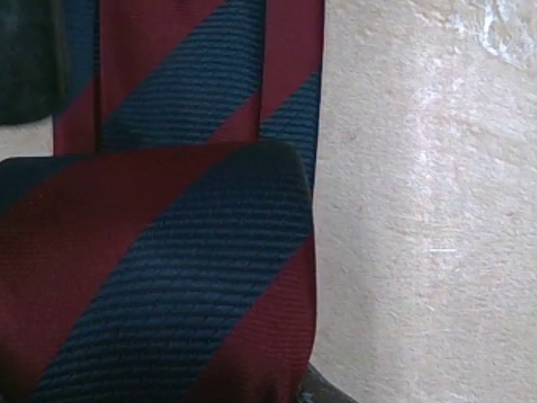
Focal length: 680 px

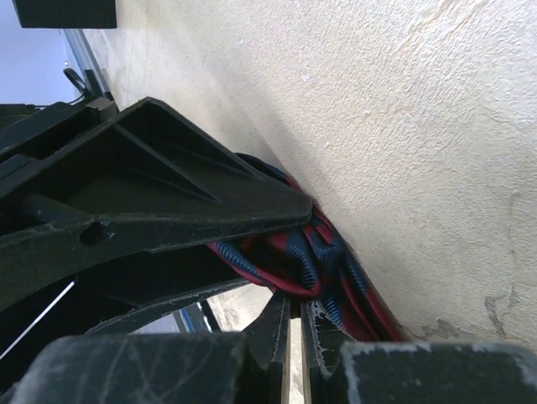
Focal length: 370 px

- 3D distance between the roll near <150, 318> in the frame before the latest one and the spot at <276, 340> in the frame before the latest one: 21 millimeters
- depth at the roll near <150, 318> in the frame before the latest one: 107 millimeters
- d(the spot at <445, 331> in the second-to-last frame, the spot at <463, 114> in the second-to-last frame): 50 millimeters
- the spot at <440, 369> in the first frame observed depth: 158 millimeters
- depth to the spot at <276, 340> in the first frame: 111 millimeters
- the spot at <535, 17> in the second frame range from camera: 70 millimeters
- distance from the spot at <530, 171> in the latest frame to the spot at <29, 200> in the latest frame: 133 millimeters
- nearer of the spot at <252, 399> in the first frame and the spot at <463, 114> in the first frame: the spot at <252, 399> in the first frame
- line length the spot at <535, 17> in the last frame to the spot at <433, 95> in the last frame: 29 millimeters
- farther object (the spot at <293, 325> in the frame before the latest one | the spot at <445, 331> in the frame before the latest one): the spot at <445, 331> in the frame before the latest one
